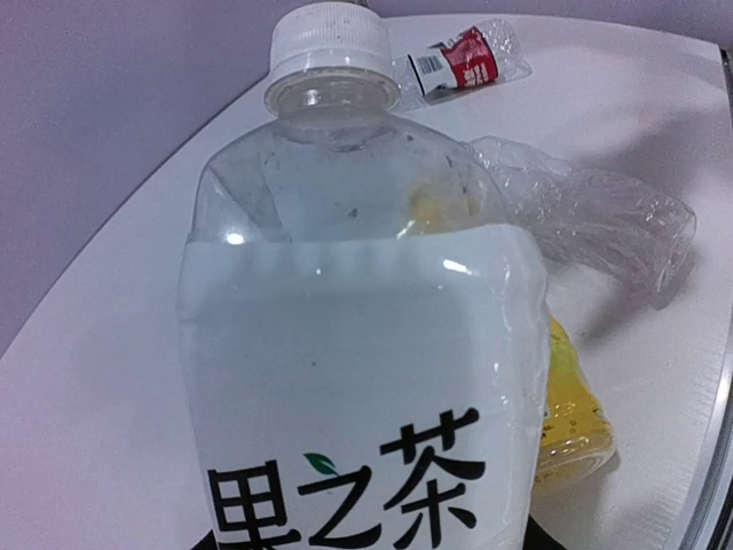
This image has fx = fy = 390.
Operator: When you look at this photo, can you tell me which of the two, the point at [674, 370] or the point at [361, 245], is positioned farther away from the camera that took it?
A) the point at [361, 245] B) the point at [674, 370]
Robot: B)
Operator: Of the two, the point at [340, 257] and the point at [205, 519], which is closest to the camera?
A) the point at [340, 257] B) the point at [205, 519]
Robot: A)
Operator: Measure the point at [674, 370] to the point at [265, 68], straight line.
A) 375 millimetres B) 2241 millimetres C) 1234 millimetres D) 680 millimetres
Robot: D)
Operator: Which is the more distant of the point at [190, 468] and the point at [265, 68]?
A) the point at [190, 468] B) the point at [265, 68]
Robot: B)
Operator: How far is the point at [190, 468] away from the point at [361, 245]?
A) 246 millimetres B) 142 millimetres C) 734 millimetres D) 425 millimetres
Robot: A)
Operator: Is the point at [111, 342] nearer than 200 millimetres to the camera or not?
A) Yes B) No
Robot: B)
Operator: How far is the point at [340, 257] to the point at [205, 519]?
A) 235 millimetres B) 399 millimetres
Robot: A)
